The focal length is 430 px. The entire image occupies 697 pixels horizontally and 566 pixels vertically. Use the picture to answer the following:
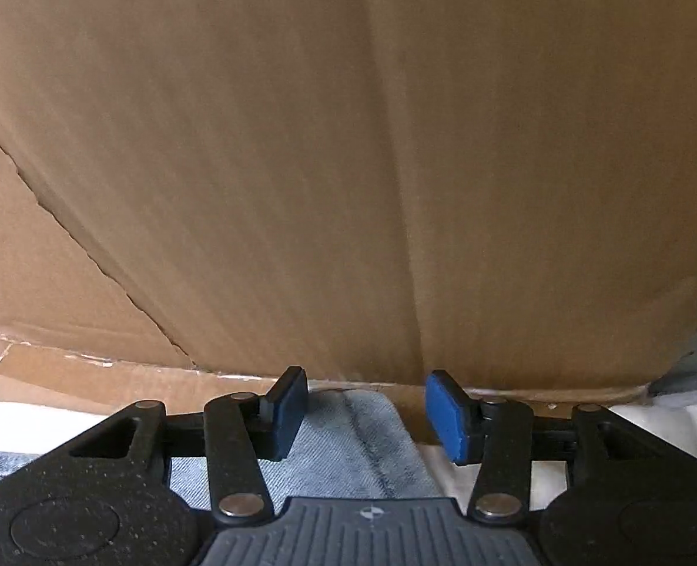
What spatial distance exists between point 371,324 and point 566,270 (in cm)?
6.3

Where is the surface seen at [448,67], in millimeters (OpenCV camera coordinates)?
(18, -39, 70)

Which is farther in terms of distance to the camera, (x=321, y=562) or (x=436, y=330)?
(x=436, y=330)

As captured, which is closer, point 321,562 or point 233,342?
point 321,562

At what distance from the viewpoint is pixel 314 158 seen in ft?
0.30

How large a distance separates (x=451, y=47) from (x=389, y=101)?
16 millimetres

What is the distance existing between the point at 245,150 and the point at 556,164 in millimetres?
68

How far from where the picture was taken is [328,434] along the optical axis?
0.15 metres

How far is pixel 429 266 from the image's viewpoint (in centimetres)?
11.4

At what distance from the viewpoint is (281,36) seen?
70 millimetres

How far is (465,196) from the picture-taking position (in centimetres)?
9.4

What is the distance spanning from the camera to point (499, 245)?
10.4 cm

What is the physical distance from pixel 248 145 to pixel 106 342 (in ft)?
0.49

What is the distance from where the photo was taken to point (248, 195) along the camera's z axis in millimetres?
104

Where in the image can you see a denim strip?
(350,441)

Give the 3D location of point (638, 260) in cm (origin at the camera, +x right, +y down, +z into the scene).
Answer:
(7.7, -0.6, 9.8)

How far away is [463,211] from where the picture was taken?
0.320 feet
